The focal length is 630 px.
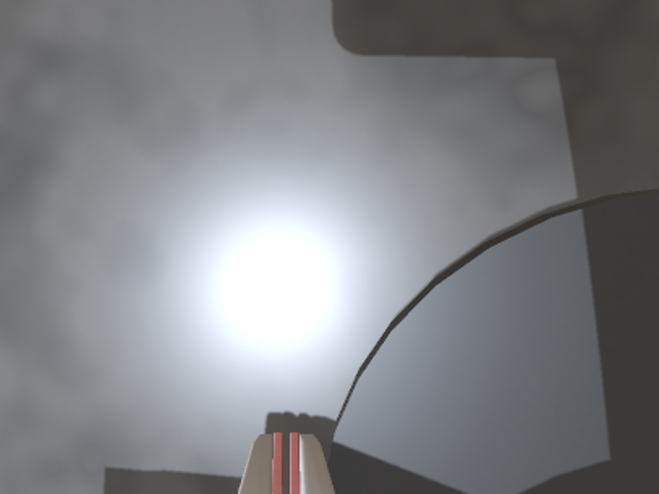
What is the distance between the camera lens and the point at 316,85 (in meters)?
0.082

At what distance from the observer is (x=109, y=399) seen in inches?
3.57

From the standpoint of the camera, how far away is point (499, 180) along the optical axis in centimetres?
8.2

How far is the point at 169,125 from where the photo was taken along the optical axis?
0.275 feet

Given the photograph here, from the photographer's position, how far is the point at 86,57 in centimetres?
8.3

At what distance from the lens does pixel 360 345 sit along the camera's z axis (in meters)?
0.087

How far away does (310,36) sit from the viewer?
81mm

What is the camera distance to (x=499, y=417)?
0.083m

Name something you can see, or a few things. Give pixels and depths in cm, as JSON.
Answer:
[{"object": "coaster", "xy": [596, 430], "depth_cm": 8.2}]

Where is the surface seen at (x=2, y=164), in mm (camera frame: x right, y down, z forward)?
(-46, -12, 86)
